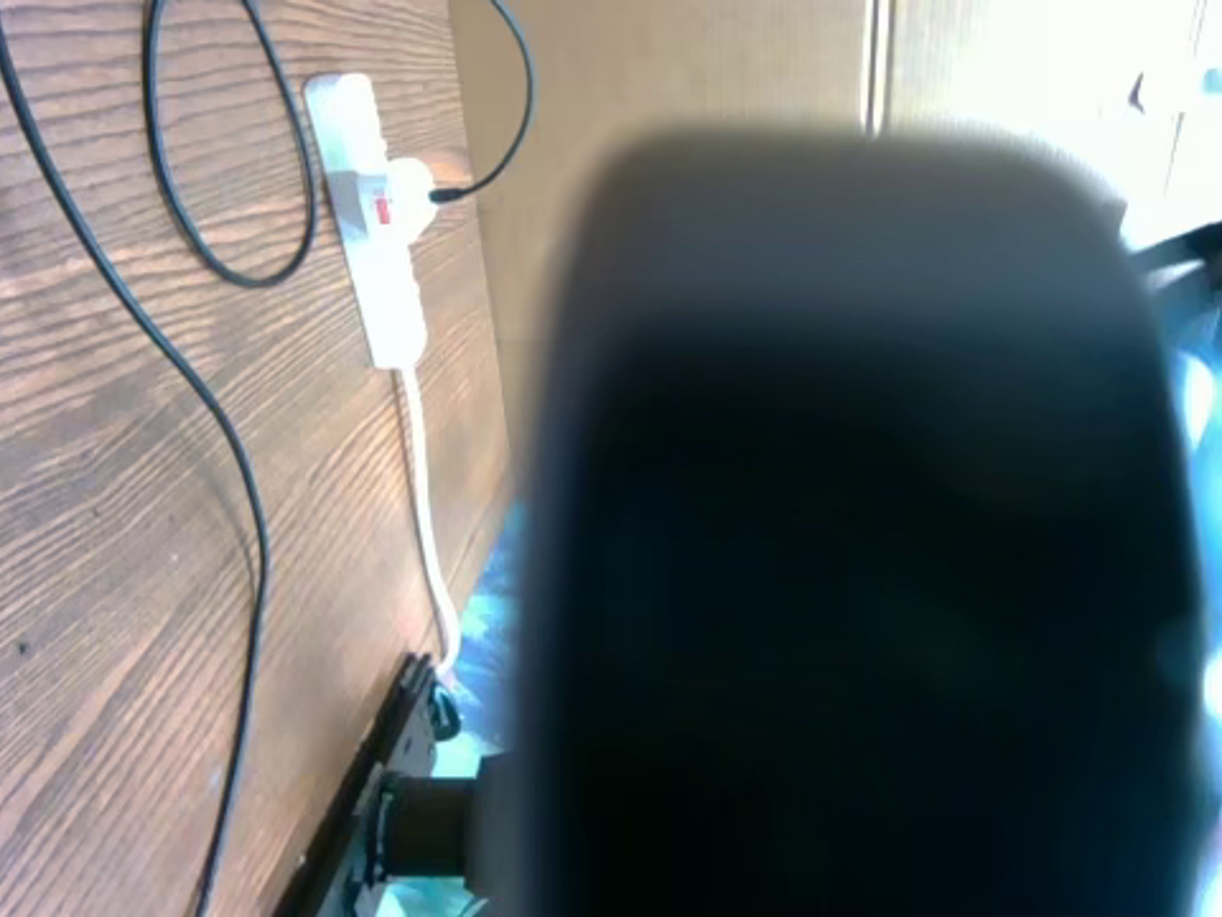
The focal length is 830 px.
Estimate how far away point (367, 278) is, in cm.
59.7
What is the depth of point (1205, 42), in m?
0.830
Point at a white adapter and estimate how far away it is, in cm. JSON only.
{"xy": [380, 187], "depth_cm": 55.1}
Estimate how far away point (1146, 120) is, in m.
0.861
